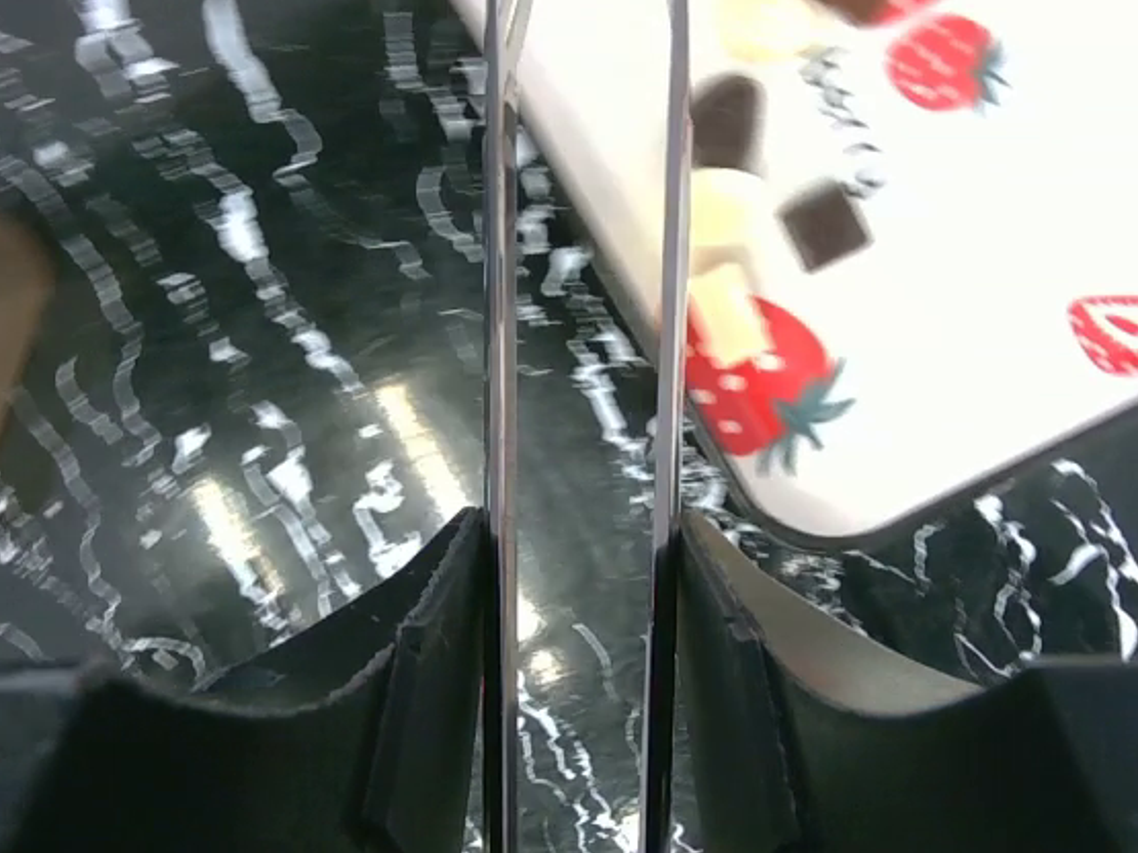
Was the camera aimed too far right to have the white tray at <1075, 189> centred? No.
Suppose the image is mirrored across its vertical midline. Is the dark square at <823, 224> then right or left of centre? Left.
